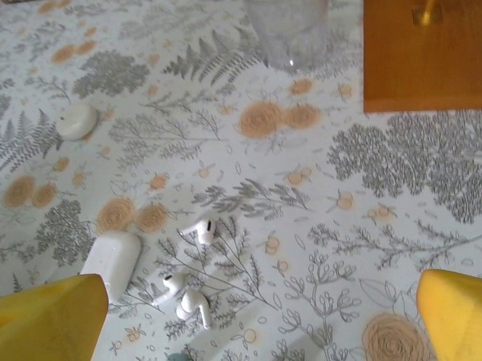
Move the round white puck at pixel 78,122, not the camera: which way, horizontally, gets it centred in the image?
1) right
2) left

1

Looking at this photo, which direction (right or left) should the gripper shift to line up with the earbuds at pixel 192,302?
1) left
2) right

1

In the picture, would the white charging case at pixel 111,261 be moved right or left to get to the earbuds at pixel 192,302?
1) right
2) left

1

